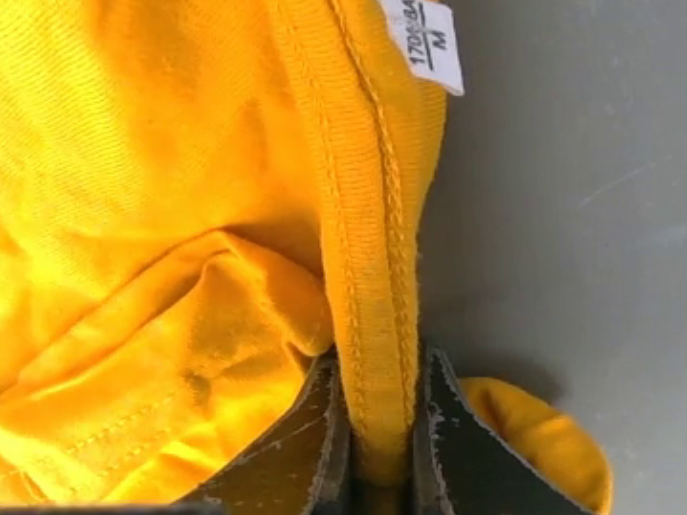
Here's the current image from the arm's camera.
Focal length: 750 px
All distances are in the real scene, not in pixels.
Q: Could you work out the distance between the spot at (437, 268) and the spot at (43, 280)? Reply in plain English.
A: Around 3.0 in, point to point.
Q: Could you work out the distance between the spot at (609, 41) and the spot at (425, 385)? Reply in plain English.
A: Around 2.5 in, point to point.
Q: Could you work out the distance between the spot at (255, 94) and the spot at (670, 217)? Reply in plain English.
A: Around 3.0 in, point to point.
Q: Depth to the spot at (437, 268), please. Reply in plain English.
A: I'd say 5.6 in.
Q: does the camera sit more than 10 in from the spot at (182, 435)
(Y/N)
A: N.
